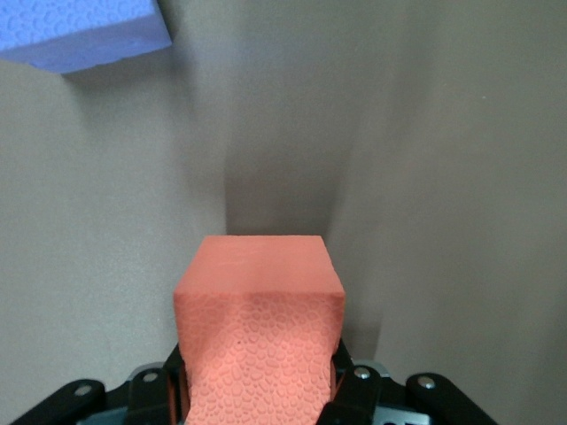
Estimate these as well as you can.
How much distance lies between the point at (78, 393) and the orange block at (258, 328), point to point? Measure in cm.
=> I get 6 cm.
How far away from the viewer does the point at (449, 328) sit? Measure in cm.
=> The camera is 27 cm from the point at (449, 328).
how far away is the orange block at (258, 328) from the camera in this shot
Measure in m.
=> I'd estimate 0.12 m.
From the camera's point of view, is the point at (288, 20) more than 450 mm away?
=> No
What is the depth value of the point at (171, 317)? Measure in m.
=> About 0.22 m.
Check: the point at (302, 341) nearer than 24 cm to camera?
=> Yes
